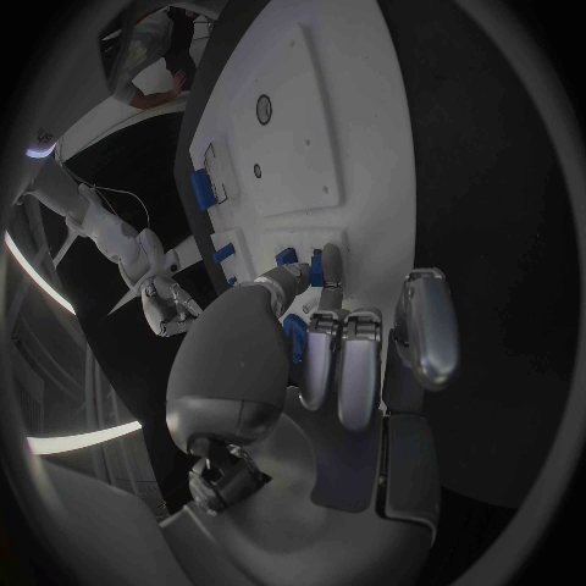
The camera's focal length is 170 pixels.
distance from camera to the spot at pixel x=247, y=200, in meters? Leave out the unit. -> 0.198
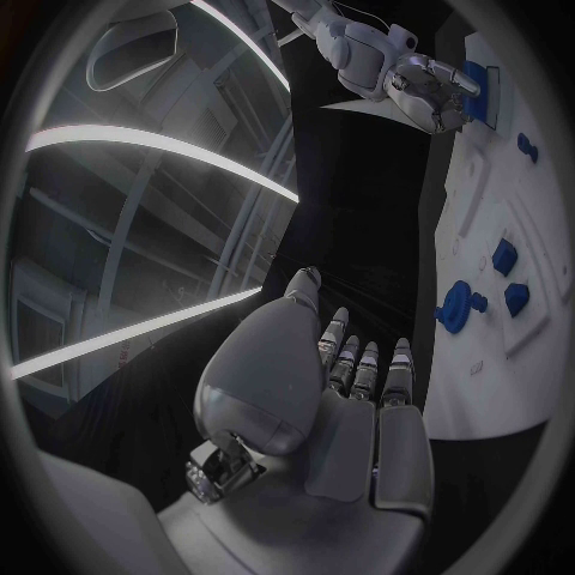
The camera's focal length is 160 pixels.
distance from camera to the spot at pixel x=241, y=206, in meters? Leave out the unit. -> 2.601
